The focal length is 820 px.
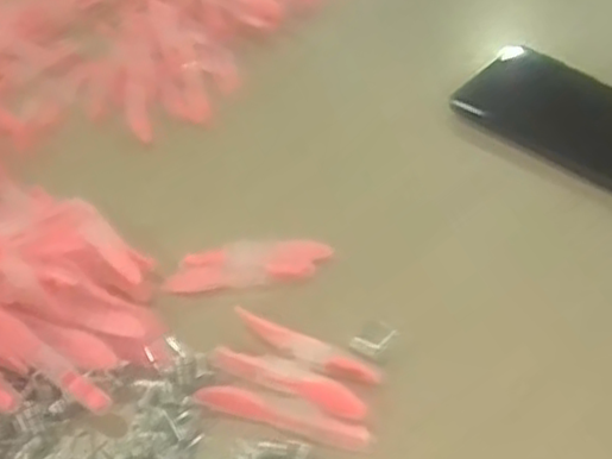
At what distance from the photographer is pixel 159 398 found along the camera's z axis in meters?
0.363

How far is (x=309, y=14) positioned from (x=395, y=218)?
0.200 metres

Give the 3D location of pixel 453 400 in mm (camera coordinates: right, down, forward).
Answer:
(64, 74, 353)

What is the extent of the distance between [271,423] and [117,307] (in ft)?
0.325

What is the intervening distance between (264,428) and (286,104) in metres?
0.233

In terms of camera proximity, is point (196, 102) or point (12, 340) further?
point (196, 102)

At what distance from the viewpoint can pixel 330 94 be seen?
20.44 inches

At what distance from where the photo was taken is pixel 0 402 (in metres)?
0.361

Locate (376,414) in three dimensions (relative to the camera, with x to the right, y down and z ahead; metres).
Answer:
(0.030, 0.080, 0.352)

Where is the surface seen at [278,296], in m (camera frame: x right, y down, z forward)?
(-0.014, 0.034, 0.410)

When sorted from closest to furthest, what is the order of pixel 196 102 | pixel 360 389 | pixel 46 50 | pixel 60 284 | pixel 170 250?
1. pixel 360 389
2. pixel 60 284
3. pixel 170 250
4. pixel 196 102
5. pixel 46 50

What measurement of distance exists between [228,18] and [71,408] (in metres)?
0.312

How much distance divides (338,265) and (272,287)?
0.116 feet

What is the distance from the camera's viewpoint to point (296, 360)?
377mm

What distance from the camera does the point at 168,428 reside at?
1.171 feet

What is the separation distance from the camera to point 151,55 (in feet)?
1.844

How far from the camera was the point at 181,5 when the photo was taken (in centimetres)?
59.0

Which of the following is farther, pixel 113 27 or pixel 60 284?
pixel 113 27

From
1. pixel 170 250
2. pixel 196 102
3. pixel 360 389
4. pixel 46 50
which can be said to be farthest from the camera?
pixel 46 50

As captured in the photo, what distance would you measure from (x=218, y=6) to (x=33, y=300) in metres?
0.281

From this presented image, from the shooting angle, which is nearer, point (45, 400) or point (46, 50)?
point (45, 400)

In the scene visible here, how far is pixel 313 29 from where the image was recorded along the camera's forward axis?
561mm

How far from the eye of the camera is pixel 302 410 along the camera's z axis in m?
0.358
